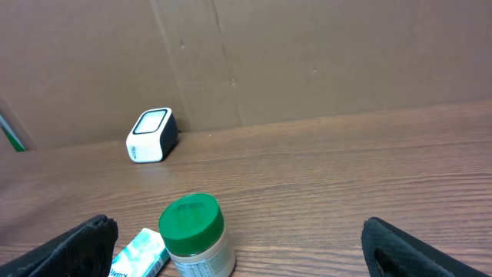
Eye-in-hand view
Operator: Gripper needs to face the barcode label at (x=159, y=262). What's the shift across and up/down? Tell me briefly.
Robot: Move the gripper 10.0 centimetres left and 18.4 centimetres down.
Operator: Tell me how far into the scene the barcode label at (x=159, y=262) sits, measured from the camera. Tell me briefly.
Robot: It's about 29.1 centimetres away.
